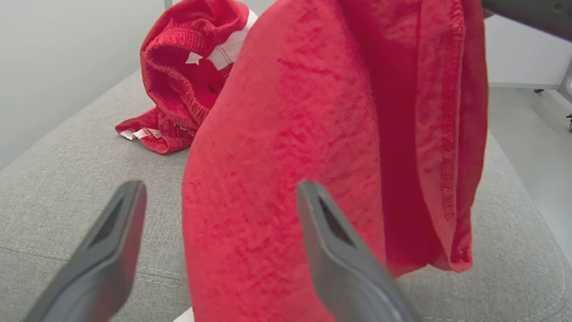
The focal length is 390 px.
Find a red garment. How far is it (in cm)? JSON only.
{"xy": [349, 110], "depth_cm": 16.6}
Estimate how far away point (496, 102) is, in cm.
125.7
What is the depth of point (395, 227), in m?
0.200
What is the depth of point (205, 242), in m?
0.183
